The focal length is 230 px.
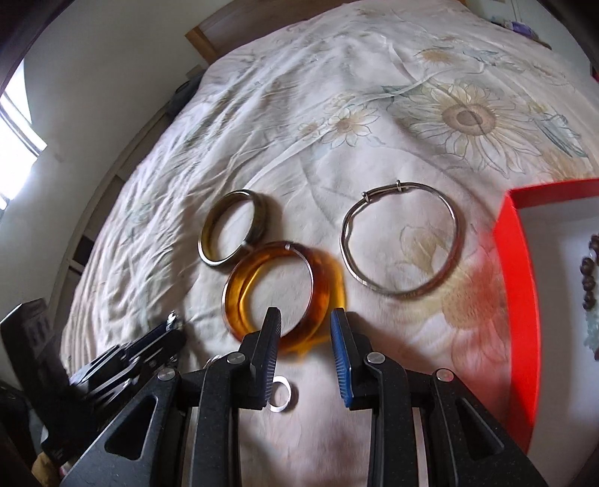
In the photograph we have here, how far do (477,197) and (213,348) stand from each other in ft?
0.676

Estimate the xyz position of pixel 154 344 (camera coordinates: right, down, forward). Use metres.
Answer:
(-0.117, 0.069, 0.141)

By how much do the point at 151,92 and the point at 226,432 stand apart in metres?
2.042

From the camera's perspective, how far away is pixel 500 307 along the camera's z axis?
8.2cm

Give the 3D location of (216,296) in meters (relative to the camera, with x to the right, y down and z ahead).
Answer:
(-0.070, 0.032, 0.171)

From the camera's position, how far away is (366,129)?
164mm

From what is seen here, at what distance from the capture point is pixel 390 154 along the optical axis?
142 millimetres

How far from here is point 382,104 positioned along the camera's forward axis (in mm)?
175

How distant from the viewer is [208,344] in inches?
6.16

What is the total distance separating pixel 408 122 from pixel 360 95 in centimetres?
8.2

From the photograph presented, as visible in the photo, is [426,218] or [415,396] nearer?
[415,396]

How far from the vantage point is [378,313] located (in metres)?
0.112

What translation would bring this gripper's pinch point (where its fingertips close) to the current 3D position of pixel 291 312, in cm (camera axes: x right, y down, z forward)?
(-1.0, -0.2, 0.8)

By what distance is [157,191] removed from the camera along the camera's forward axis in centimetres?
31.5

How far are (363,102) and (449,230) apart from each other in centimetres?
15.7

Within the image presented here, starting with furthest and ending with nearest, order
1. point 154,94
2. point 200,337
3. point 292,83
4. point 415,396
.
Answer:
1. point 154,94
2. point 292,83
3. point 200,337
4. point 415,396

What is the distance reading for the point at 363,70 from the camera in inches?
9.83

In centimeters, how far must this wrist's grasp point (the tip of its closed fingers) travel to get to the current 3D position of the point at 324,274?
2.8

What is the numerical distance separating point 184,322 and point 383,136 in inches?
8.76

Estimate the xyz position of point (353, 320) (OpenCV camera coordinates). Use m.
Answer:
(0.026, 0.034, 0.117)

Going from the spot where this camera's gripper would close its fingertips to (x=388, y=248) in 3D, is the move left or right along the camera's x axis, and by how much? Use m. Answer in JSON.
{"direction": "right", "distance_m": 0.045}

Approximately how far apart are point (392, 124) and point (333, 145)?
0.054 metres

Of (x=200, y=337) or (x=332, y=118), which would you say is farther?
(x=332, y=118)

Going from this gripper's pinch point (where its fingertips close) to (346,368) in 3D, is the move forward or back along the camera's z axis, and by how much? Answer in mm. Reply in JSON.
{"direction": "back", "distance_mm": 55}

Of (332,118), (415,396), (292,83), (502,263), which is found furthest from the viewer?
(292,83)

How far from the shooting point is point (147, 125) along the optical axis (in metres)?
1.201
